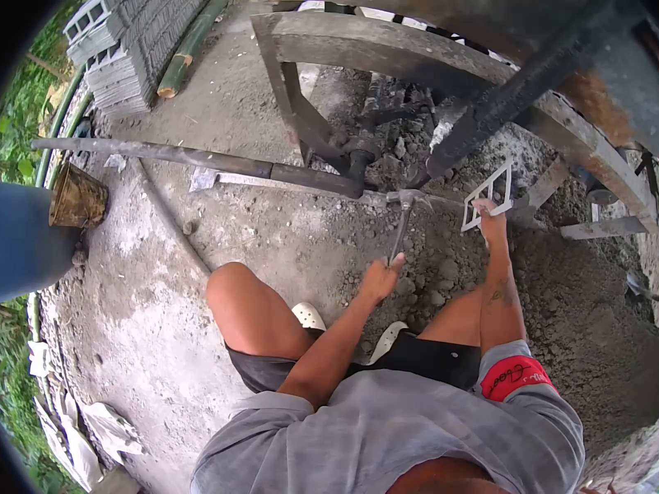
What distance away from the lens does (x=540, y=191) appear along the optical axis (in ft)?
2.033

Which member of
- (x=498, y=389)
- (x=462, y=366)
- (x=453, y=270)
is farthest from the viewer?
(x=453, y=270)

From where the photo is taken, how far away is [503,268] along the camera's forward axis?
401mm

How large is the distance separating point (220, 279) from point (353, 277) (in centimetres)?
45.9

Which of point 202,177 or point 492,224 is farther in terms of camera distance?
point 202,177

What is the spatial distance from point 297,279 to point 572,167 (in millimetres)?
988

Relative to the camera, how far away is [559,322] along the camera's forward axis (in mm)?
536

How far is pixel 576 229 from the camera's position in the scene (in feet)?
1.973

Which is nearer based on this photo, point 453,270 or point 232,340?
point 232,340

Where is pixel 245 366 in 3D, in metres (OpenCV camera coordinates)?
(-0.158, 0.214, 0.406)

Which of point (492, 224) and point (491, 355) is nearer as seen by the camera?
point (491, 355)

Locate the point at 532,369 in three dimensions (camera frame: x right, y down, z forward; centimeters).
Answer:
(26.3, 15.9, 22.1)

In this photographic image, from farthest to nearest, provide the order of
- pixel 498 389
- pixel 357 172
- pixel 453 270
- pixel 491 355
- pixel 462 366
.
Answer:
pixel 453 270
pixel 357 172
pixel 462 366
pixel 491 355
pixel 498 389

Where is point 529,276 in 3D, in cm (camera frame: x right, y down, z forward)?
(68.5, 9.3, 66.7)

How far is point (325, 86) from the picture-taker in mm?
784

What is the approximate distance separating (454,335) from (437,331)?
41mm

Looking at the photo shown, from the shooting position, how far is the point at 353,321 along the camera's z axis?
1.460 ft

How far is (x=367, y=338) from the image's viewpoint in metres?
0.750

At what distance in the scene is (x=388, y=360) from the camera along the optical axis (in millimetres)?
548

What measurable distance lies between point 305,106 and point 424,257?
0.578 meters

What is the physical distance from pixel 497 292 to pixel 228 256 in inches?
30.04

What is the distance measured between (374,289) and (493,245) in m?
0.268

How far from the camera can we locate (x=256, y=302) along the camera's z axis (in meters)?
0.407
